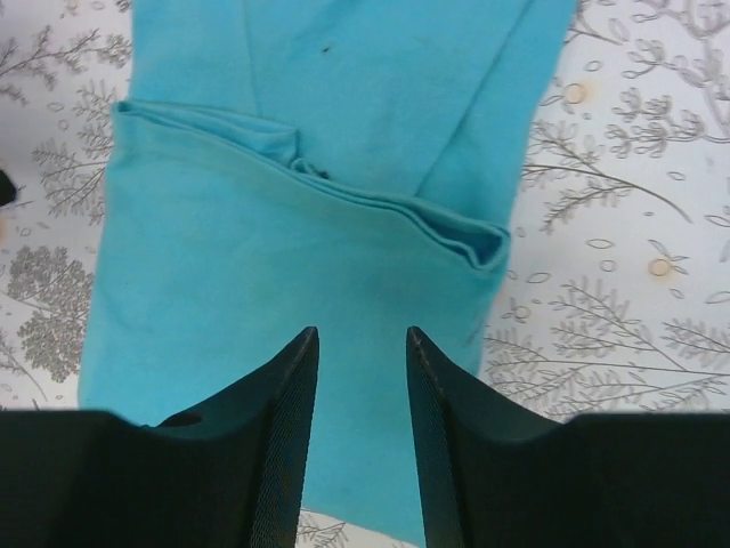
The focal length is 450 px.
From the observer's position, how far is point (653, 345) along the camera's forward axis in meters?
0.213

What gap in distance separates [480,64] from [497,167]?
0.046 metres

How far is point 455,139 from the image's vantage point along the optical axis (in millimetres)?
209

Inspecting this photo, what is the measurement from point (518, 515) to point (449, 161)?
0.182 m

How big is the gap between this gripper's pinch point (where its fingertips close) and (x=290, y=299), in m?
0.098

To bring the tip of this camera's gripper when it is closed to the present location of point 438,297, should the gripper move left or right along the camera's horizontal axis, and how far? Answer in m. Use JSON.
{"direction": "right", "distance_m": 0.036}

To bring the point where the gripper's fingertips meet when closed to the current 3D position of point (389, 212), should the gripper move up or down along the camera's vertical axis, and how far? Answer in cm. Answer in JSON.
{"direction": "up", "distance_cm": 4.8}

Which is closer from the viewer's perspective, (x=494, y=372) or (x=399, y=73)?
(x=399, y=73)

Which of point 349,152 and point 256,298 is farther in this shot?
point 256,298

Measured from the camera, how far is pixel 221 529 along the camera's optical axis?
0.061 meters

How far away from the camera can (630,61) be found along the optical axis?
0.197 meters

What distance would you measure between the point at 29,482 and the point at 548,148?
8.76 inches

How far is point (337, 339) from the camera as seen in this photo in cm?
23.9

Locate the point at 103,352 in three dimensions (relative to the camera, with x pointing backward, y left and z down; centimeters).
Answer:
(-25.2, 14.9, 4.2)

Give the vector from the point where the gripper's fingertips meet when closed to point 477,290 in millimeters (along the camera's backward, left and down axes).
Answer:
(-56, -53, -14)

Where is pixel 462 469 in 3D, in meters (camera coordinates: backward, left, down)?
(-0.064, -0.014, 0.027)

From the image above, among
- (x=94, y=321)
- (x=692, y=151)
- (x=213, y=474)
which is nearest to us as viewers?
(x=213, y=474)

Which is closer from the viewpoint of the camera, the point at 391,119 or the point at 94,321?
the point at 391,119

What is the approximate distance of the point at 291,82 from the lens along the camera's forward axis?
213 mm

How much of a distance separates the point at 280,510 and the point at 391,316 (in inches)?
5.89

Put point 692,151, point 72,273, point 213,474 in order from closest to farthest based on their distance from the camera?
point 213,474 → point 692,151 → point 72,273

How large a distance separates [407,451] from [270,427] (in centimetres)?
18.3

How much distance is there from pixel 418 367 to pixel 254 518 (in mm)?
59

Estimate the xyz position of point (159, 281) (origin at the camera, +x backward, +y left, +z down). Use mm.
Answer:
(-249, 115, 1)

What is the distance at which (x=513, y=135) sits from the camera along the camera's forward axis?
7.97 inches

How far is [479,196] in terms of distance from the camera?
211 mm

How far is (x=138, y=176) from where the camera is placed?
0.232m
